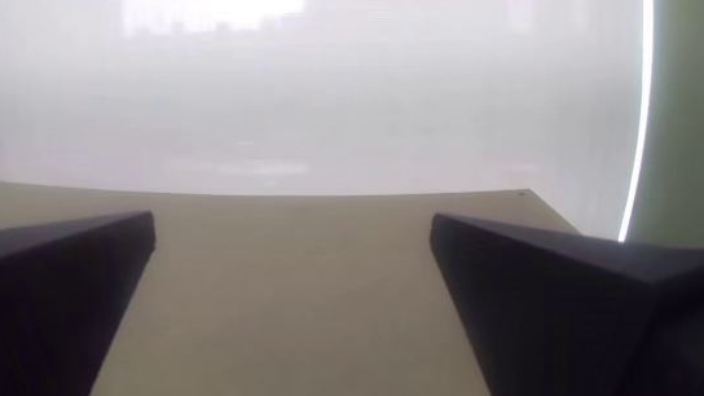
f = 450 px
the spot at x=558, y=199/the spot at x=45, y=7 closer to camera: the spot at x=45, y=7
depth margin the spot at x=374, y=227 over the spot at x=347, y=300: 0.131 m
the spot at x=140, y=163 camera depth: 0.672 m
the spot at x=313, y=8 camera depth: 0.596 m
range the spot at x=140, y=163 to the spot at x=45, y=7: 0.322 m
